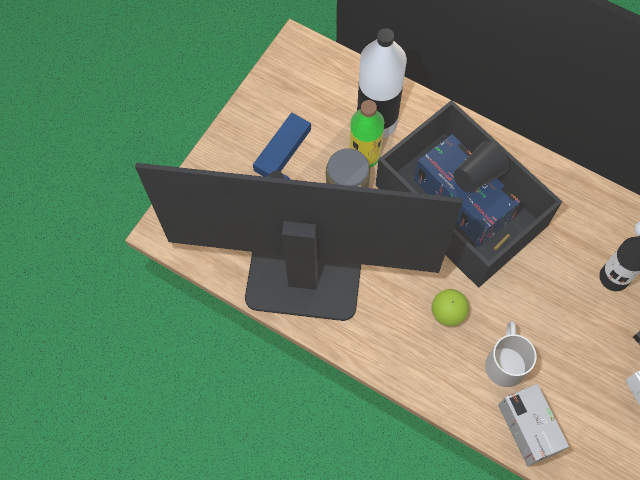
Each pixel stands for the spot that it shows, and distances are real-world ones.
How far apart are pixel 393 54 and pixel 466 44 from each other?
1.771 ft

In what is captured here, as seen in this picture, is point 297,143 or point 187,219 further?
point 297,143

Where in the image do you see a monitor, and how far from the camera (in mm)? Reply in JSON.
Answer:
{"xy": [304, 232], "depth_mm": 1500}

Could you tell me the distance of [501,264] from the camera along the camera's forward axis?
1.738 meters

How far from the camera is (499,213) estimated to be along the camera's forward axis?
1.713 m

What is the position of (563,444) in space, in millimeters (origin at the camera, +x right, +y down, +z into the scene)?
(430, 361, 1567)

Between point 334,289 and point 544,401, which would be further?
point 334,289

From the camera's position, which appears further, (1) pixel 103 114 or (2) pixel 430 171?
(1) pixel 103 114

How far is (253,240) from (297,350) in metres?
0.984

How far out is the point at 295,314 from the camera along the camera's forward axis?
5.675 ft

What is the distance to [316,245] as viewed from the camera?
1.588 metres

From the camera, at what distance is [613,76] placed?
75.90 inches

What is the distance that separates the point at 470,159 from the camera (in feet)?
5.607

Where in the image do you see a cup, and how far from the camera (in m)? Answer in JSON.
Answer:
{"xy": [481, 166], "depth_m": 1.696}

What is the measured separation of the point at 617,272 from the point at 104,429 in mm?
1478

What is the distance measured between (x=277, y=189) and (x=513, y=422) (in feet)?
2.038

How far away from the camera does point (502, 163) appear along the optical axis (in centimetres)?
171.3

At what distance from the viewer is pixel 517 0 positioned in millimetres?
1893

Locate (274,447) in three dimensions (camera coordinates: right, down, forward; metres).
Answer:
(-0.125, 0.571, 2.442)
